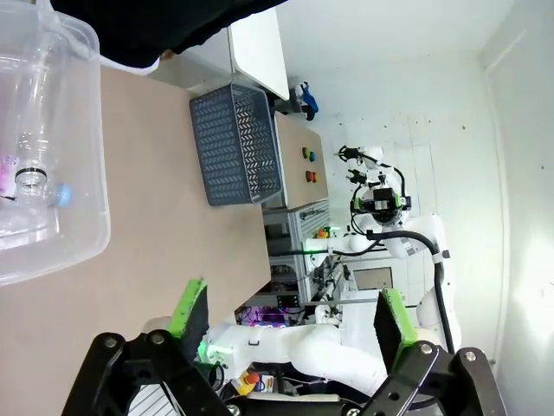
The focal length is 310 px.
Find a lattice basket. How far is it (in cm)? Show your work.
Position in the image: (233, 142)
Opposite edges: (226, 85), (246, 203)
Size in the image = √((246 − 226)² + (203 − 85)²) = 120 px
Actual size ≈ 28.4 cm
Depth = focal length × actual size / size in the image = 310 × 28.4 / 120 = 73.4 cm
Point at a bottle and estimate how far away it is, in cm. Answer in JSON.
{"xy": [29, 178], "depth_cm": 35.1}
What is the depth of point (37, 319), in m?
0.333
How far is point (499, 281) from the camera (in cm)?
273.8
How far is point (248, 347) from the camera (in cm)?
86.4
